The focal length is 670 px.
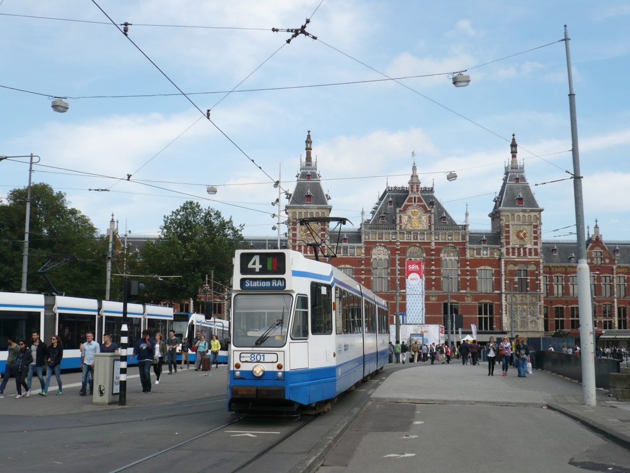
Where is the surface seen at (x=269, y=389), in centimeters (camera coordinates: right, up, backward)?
(-75, -253, -1109)

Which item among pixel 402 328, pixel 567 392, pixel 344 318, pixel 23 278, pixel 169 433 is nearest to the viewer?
pixel 169 433

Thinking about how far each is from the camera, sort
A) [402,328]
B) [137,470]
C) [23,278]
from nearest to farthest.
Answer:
[137,470] → [23,278] → [402,328]

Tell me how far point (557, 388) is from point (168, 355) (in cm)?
1492

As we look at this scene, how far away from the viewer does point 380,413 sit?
45.2 ft

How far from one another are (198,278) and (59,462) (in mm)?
49660

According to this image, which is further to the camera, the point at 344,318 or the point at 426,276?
the point at 426,276

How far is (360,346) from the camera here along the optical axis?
17.0 meters

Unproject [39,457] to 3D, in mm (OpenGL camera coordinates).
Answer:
(-3492, -2799, -8500)

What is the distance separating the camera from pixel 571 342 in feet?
134

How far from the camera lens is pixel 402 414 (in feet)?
44.4

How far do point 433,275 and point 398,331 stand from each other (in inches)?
1047

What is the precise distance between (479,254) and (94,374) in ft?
213

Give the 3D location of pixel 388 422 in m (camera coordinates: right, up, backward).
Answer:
(1.36, -3.44, -12.43)

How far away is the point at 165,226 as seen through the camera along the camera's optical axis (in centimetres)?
6044

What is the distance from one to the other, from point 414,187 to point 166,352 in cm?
4930

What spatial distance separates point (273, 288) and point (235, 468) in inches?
163

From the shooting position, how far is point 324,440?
9609 mm

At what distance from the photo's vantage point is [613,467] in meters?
8.38

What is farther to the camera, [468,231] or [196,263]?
[468,231]

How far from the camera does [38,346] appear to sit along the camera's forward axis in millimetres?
16312

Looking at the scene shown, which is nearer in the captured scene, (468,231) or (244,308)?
(244,308)

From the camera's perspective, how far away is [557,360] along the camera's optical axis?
89.5 feet
